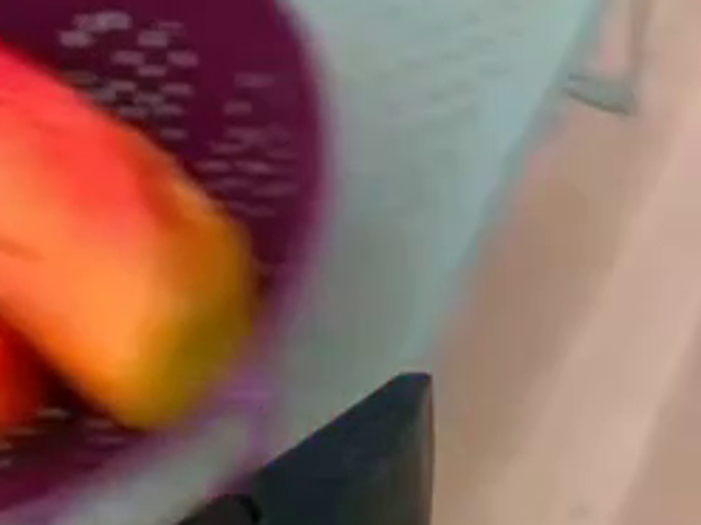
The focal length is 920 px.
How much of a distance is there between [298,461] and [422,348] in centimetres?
17.0

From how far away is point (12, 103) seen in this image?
0.225 meters

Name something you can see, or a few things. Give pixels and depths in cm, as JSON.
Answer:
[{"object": "large red-orange oblong fruit", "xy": [52, 230], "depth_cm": 21.0}]

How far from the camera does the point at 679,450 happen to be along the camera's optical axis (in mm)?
367

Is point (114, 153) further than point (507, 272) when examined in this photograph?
No

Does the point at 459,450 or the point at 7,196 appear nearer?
the point at 7,196

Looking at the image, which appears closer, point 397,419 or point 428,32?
point 397,419

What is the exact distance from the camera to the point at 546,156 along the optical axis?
1.412 feet

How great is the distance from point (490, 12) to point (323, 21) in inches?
2.09

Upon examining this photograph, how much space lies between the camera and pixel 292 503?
0.245ft

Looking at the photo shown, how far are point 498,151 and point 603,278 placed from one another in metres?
0.158

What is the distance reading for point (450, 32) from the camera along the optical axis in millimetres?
285

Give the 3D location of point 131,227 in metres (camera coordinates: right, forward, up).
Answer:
(-0.045, 0.209, 0.008)

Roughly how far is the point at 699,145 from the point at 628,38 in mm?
68

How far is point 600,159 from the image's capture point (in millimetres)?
424

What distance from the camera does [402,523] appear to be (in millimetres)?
90

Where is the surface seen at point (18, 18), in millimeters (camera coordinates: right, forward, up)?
(-85, 258, 64)

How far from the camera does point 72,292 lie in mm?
207
